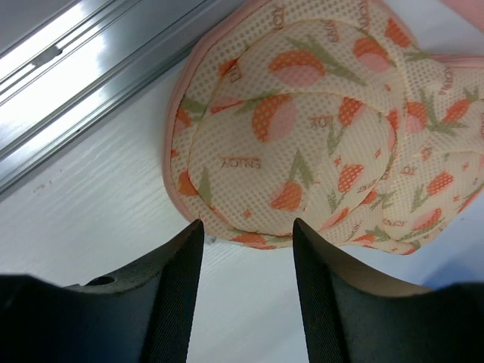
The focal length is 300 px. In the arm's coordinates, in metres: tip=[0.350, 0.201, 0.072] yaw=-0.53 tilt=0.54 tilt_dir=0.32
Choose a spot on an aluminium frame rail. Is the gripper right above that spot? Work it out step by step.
Aluminium frame rail: at (76, 83)
Going straight down, the gripper lands at: (209, 169)
Error right in the picture ≈ -0.067 m
Error up in the picture ≈ 0.061 m
Picture right, in the arm's axes = (cos(yaw), sin(yaw)) = (cos(-0.53), sin(-0.53)) = (0.863, -0.506)
Picture up, in the arm's axes = (-sin(yaw), cos(yaw)) = (0.506, 0.863)
Move = error right × picture right + error up × picture up = -0.067 × (0.863, -0.506) + 0.061 × (0.506, 0.863) = (-0.027, 0.087) m
Target = tip + move = (0.350, 0.201) + (-0.027, 0.087) = (0.323, 0.288) m
Distance to move = √((-0.027)² + 0.087²) = 0.091 m
Lined up (within 0.02 m)? 0.091 ≥ 0.02, so no
